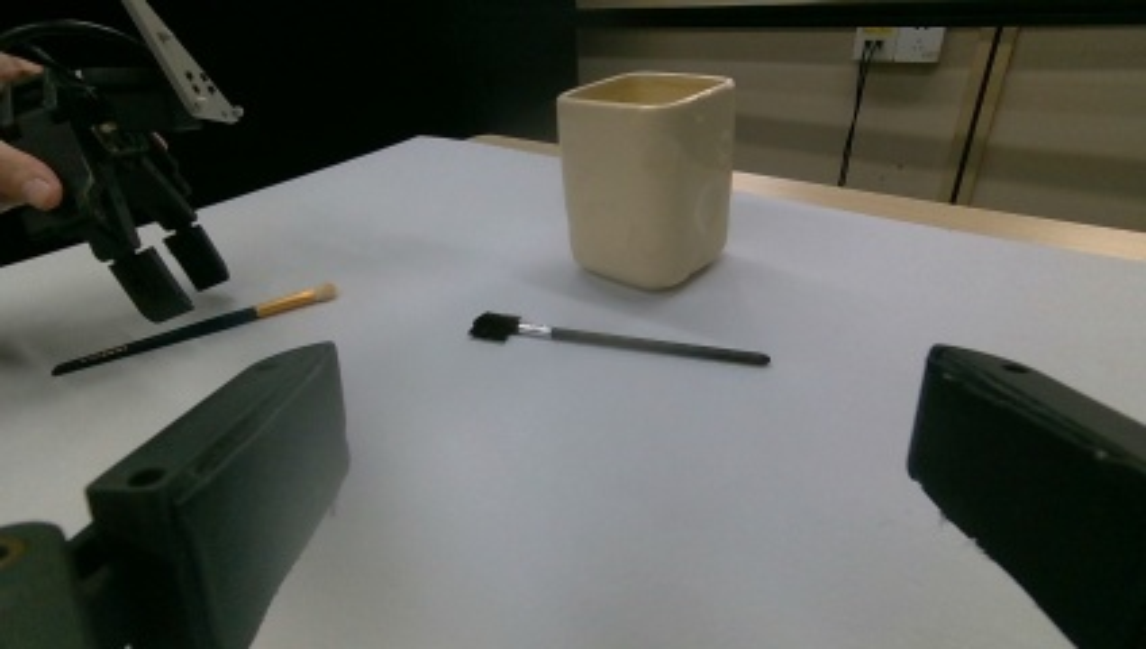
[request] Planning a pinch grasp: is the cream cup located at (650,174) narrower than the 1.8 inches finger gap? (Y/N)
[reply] N
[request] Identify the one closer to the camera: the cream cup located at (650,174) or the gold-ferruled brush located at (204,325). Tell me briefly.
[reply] The cream cup, it seems.
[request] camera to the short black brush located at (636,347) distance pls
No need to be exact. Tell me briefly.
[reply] 12 inches.
